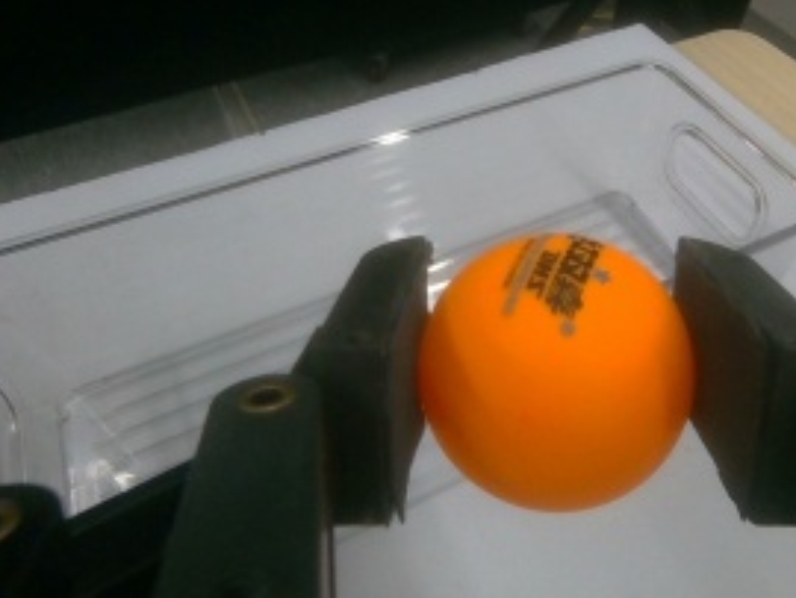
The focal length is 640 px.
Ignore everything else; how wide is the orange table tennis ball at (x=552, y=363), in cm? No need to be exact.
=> 3
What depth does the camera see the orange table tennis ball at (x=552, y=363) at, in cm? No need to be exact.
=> 7
